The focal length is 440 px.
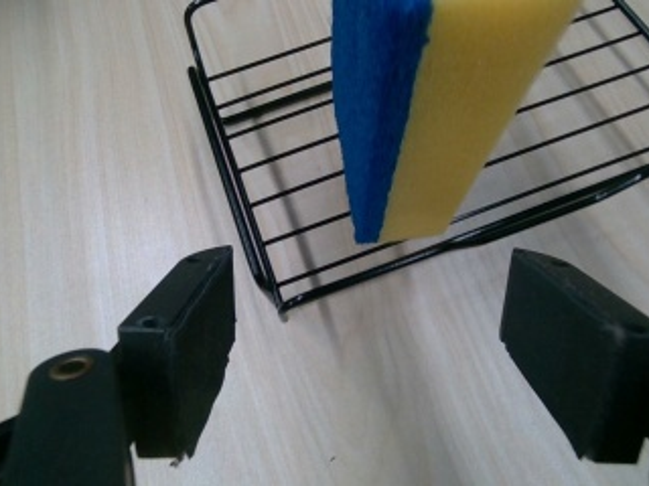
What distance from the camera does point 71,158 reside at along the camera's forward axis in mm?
237

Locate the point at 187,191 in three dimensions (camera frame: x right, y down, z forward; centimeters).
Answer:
(-6.9, -2.6, 22.3)

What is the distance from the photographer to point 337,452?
174mm

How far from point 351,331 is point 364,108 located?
110 mm

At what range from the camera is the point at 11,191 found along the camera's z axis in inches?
9.15

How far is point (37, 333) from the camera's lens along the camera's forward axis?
0.202 meters

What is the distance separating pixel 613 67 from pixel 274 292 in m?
0.212

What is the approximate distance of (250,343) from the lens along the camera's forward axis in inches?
7.57

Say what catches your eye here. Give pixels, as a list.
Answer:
- black wire rack (244,193)

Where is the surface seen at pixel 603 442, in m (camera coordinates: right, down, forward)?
(0.045, 0.032, 0.071)

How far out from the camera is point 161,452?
0.072 meters

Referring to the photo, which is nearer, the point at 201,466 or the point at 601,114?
the point at 201,466

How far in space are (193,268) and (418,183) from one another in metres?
0.065

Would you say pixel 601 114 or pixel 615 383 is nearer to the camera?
pixel 615 383

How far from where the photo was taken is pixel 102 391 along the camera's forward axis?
6.1 cm

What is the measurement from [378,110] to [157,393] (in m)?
0.071

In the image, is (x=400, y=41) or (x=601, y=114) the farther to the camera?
(x=601, y=114)

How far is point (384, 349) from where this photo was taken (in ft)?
0.613
